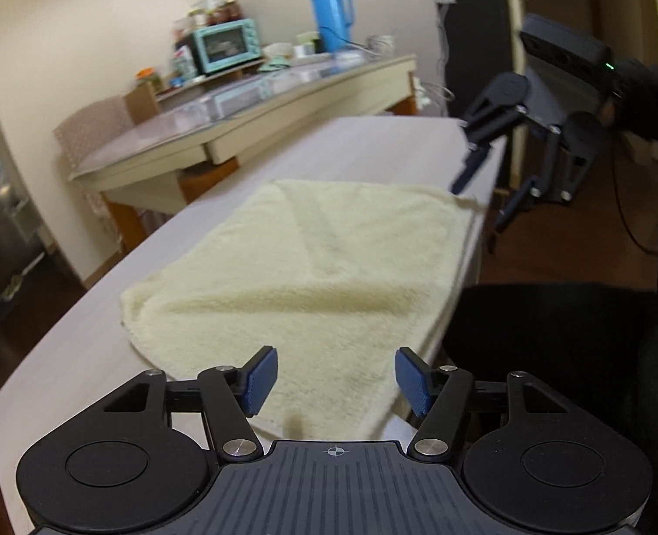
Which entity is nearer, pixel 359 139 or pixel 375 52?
pixel 359 139

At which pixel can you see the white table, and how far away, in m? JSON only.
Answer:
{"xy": [95, 370], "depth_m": 0.228}

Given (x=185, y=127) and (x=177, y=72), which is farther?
(x=177, y=72)

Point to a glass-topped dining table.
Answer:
[230,117]

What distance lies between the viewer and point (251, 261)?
29.6 cm

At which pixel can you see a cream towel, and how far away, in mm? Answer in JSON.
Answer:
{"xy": [316, 270], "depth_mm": 263}

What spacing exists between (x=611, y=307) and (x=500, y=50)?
106.1 cm

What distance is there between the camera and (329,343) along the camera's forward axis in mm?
207

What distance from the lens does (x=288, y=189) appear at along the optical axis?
1.301 ft

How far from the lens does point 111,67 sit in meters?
1.253

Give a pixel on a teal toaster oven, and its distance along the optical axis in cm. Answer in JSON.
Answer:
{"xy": [225, 44], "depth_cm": 156.8}

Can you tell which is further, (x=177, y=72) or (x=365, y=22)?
(x=177, y=72)

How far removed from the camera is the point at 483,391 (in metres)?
0.088

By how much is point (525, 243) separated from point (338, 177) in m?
1.184

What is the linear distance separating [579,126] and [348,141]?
36.2 centimetres

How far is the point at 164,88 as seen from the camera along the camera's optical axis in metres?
1.507

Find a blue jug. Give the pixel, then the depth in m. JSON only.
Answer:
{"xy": [329, 18], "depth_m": 0.978}

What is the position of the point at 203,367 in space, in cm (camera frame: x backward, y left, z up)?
(-21.2, 8.9, -7.0)

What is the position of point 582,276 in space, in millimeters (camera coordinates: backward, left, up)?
(-1026, -1027, -31)

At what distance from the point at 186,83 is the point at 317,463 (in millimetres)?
1998

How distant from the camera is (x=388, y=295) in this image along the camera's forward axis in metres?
0.228

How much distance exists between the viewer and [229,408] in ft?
0.258
